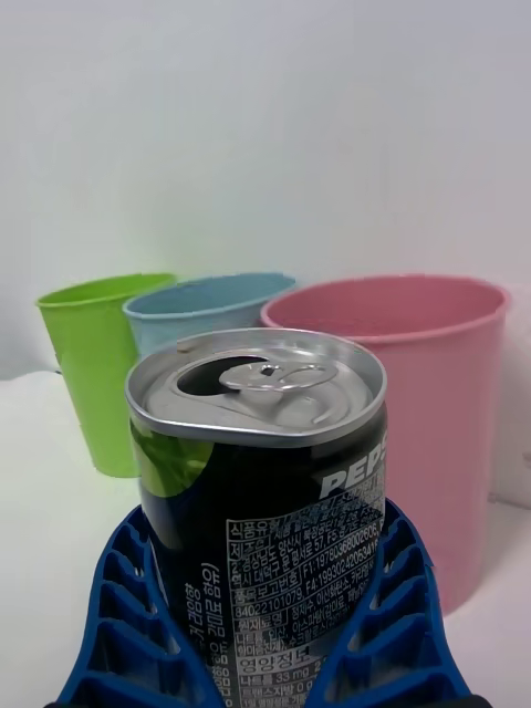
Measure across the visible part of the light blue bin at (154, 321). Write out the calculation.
Actual span ≈ 15.7 cm
Edges: (132, 328), (295, 283)
Apparent span = sqrt((295 - 132)^2 + (328 - 283)^2) = 169 px
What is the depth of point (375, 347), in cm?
23.3
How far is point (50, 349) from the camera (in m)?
0.91
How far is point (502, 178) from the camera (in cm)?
32.1
